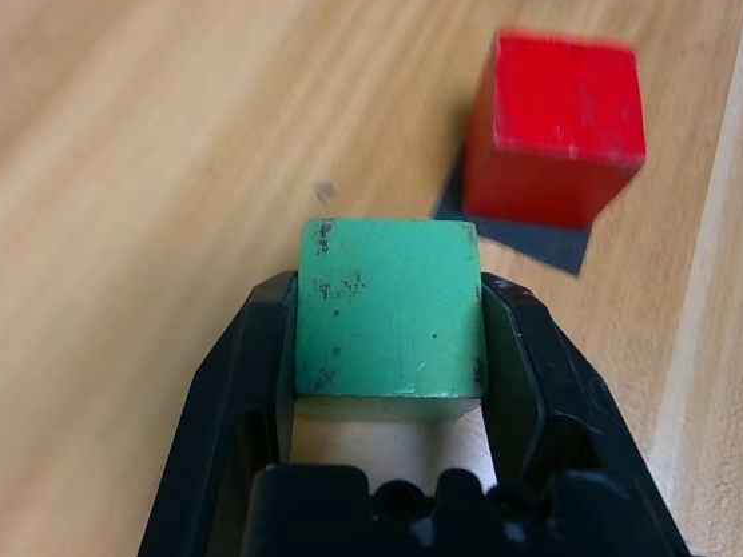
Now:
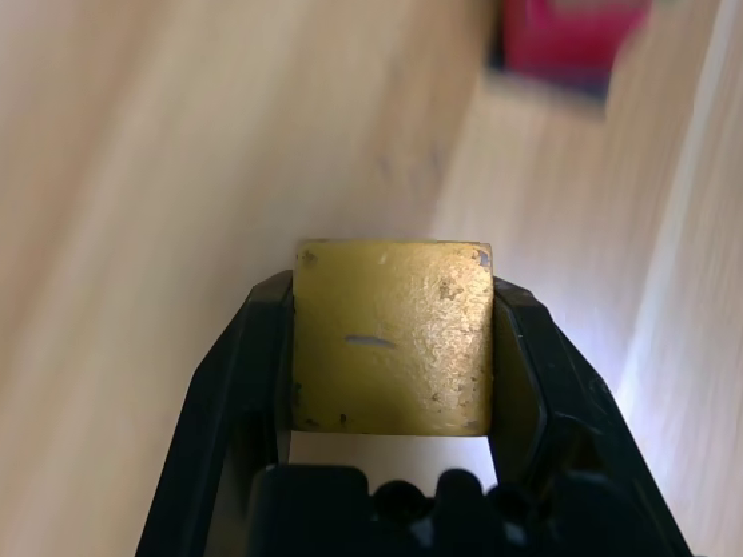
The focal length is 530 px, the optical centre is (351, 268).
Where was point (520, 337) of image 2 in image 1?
on the gripper
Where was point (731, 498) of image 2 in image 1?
out of view
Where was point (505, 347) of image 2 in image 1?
on the gripper
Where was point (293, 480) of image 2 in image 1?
on the gripper
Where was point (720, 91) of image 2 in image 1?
[716, 267]
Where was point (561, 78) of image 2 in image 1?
[529, 228]
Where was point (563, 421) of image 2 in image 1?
on the gripper
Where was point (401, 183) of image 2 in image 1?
hidden
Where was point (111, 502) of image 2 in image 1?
out of view
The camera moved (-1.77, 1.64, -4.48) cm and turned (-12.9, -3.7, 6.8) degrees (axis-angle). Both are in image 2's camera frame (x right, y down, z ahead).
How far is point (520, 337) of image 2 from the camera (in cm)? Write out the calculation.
In image 1: it moves with the camera, so can't triangulate
Depth by eye: about 9.5 cm
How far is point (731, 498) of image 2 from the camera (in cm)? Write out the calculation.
In image 1: out of view, so can't triangulate
Depth by eye: about 16.3 cm
